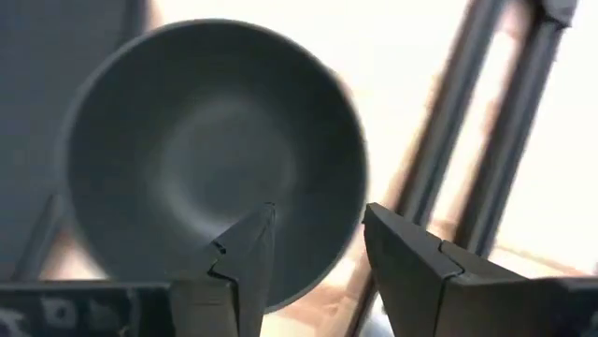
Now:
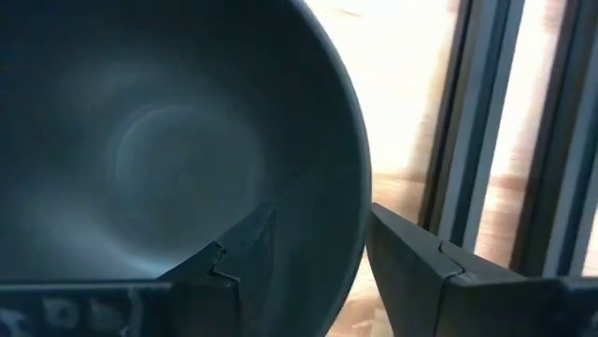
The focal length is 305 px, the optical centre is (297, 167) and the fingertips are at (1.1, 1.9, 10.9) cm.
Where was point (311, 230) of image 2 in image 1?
[318, 225]
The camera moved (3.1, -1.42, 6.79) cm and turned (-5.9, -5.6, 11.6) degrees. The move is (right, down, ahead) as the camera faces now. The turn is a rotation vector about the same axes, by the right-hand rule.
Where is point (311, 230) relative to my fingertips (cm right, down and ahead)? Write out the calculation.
Same point in image 1: (318, 225)
Lens distortion: small
Corrected for the turn = (318, 225) rotated by (5.9, 5.6, -11.6) degrees = (356, 185)
Shift in x = 356 − 311 = 45 px
Pixels from centre = 356 − 297 = 59 px
Depth = (focal length × move right − pixels from centre × move ahead) / shift = (305 × 3.1 − 59 × 6.79) / 45 = (945.5 − 400.61) / 45 = 544.89 / 45 = 12.1 cm
Right of the camera = (x − centre x) × depth / focal length = (311 − 297) × 12.1 / 305 = 0.6 cm
Down from the camera = (y − centre y) × depth / focal length = (230 − 167) × 12.1 / 305 = 2.5 cm
Offset = (right, down, depth) − fingertips = (0.6, 2.5, 12.1) − (1.1, 1.9, 10.9) = (-0.5, 0.6, 1.2) cm
Between the fingers? maybe
